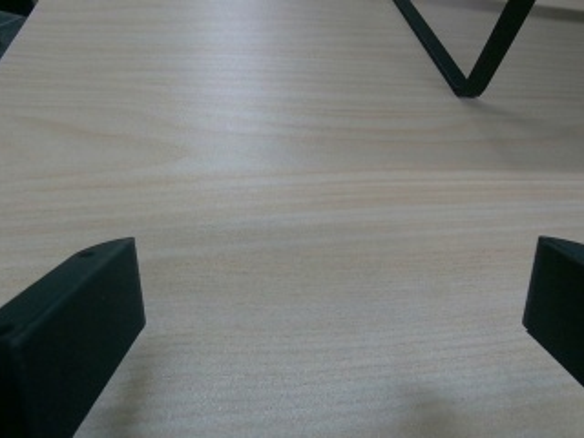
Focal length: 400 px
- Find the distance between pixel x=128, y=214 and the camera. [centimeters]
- Somewhere near 15 centimeters.
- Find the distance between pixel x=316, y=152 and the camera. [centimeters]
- Somewhere near 19 centimeters.
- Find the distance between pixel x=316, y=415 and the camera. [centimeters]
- Somewhere near 12 centimeters.
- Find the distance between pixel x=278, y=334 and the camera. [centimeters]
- Somewhere near 13 centimeters.
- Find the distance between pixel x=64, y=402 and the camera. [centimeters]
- Somewhere near 6 centimeters.
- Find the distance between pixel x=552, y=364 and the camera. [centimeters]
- Somewhere near 14 centimeters.
